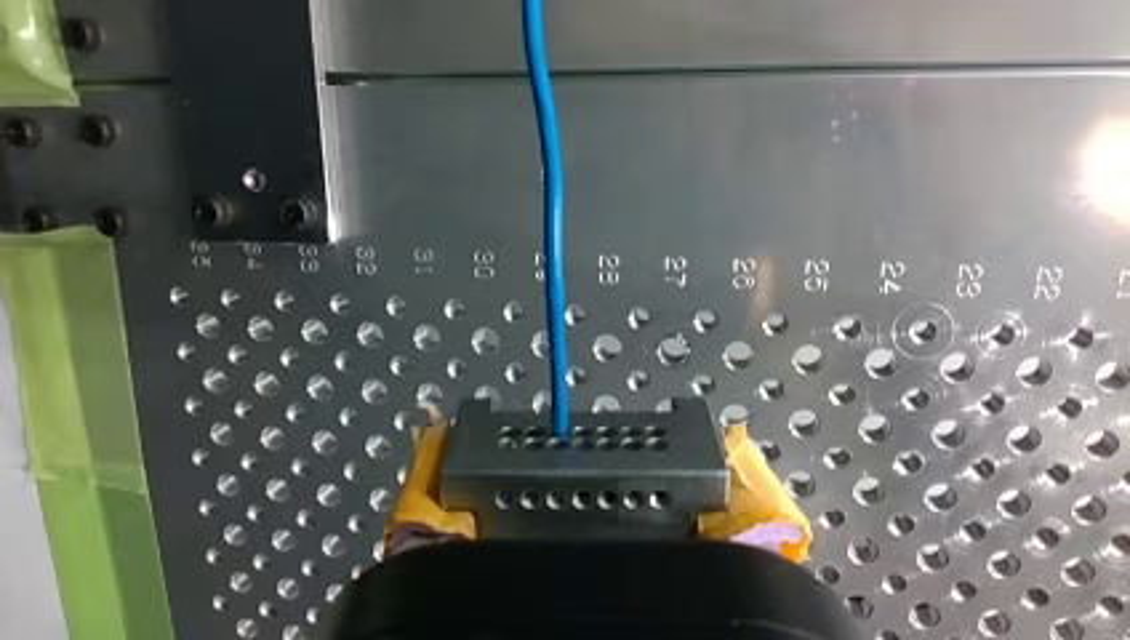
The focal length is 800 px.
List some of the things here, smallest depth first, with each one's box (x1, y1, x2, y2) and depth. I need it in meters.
- black metal plate: [171, 0, 328, 243], 0.248 m
- black screw: [280, 200, 317, 229], 0.252 m
- black screw: [61, 19, 104, 53], 0.258 m
- black screw: [192, 197, 232, 227], 0.260 m
- green tape: [0, 0, 77, 107], 0.262 m
- black screw: [80, 115, 117, 147], 0.266 m
- black screw: [5, 117, 43, 149], 0.270 m
- black screw: [93, 208, 128, 237], 0.275 m
- black screw: [21, 208, 56, 235], 0.279 m
- green tape: [0, 229, 173, 640], 0.288 m

